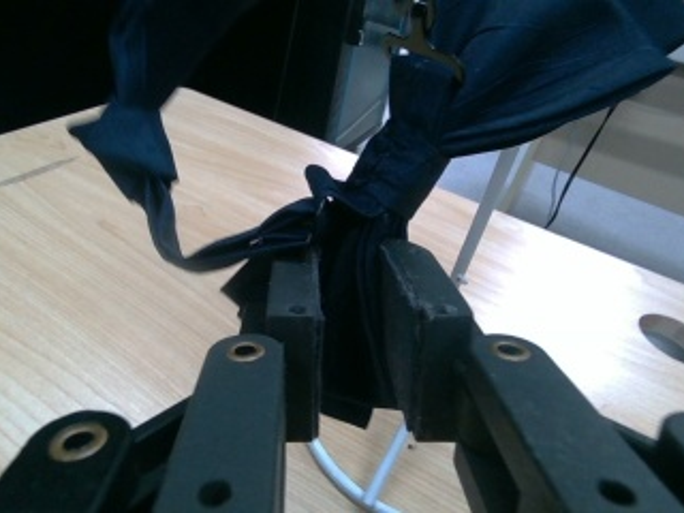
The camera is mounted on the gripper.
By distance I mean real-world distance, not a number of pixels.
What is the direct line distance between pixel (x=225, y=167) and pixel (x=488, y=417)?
38.5 centimetres
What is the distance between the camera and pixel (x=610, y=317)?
34.7 centimetres
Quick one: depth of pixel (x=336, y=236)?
11.3 centimetres
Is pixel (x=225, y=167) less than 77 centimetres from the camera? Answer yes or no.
Yes
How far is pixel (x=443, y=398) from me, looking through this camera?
8.1 centimetres
